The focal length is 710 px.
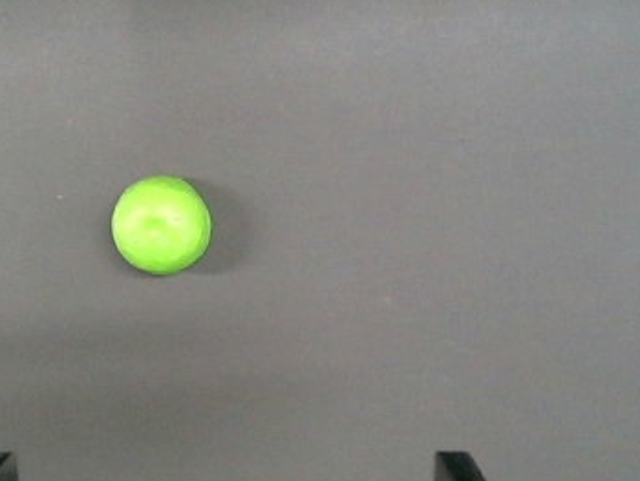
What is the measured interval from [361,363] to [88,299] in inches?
9.59

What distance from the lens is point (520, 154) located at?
1.965ft

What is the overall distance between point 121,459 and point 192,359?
0.117 metres

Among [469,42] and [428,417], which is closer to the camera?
[469,42]

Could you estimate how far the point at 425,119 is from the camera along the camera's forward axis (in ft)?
1.936

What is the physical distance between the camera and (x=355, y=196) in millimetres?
598

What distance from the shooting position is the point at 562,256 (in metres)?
0.616

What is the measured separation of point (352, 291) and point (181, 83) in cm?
22.6

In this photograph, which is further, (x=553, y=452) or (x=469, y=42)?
(x=553, y=452)

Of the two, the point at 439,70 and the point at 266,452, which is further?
the point at 266,452

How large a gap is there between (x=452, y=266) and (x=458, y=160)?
0.090 metres

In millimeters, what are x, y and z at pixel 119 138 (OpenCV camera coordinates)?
(-168, -86, 580)

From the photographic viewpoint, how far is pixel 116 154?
582 millimetres

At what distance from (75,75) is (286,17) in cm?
18.0

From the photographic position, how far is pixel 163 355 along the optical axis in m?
0.614

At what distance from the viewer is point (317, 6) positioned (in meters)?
0.570

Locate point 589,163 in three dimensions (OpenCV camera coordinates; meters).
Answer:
(0.222, -0.064, 0.603)

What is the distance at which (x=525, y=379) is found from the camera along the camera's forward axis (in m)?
0.633

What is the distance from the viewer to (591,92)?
0.593 meters

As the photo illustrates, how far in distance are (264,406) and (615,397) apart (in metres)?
0.306

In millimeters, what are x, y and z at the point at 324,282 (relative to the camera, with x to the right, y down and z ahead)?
(3, 36, 610)
